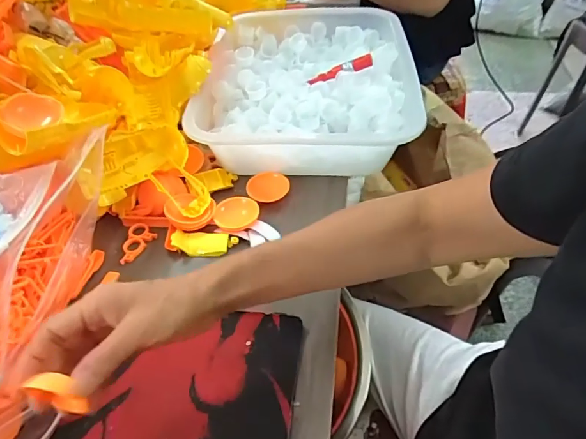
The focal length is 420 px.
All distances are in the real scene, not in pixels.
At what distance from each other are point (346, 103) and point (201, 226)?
0.260m

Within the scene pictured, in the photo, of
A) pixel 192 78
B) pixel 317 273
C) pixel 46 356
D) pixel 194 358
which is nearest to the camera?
pixel 46 356

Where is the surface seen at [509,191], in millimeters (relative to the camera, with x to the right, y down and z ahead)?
(150, -19, 302)

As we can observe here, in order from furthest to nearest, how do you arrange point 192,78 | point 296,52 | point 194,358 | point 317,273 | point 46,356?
point 296,52 → point 192,78 → point 194,358 → point 317,273 → point 46,356

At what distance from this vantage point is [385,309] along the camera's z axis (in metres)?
0.651

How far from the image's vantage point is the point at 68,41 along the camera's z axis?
618 millimetres

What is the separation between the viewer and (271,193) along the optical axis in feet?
1.779

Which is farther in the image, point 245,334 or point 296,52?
point 296,52

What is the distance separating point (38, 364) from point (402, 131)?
0.425 metres

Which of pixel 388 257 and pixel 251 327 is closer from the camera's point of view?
pixel 388 257

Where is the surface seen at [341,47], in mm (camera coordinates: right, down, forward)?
(80, -287, 707)

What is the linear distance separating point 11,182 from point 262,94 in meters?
0.333

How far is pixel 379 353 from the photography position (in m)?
0.573

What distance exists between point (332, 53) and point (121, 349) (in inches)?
23.03

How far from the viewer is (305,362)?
15.56 inches

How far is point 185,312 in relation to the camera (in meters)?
0.297

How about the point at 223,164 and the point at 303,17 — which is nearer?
the point at 223,164

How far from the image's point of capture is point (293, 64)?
68.9 cm

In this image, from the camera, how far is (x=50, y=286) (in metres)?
0.400

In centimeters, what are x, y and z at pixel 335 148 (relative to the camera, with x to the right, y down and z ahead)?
(4.8, -8.2, 49.3)

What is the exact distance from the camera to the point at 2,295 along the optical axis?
365 mm

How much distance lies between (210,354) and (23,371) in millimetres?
165

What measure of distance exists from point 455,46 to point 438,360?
824 mm
